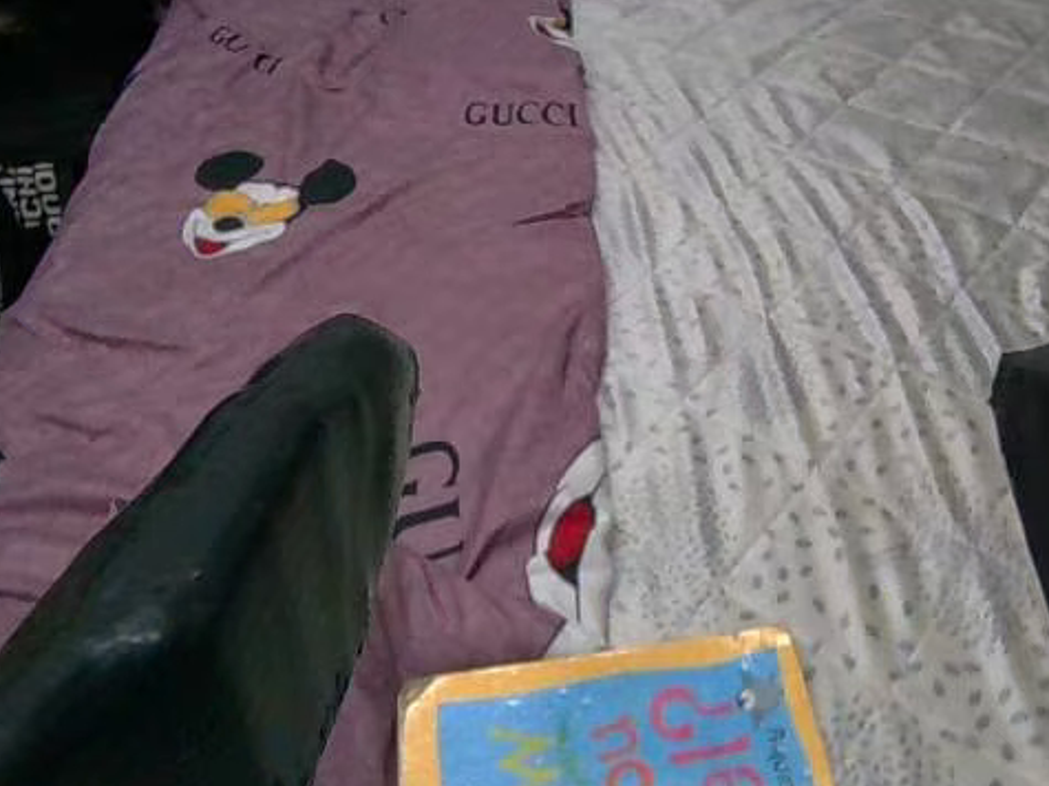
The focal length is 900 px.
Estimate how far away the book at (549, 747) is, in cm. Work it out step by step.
Physical size ≈ 18.5 cm
Edge pixels: (400, 747), (822, 747)
Size in pixels = 822 - 400 = 422 px
Distance from the camera = focal length * physical size / size in pixels = 900 * 18.5 / 422 = 39.5 cm
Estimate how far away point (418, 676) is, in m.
0.41
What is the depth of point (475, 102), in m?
0.78
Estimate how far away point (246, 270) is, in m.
0.64
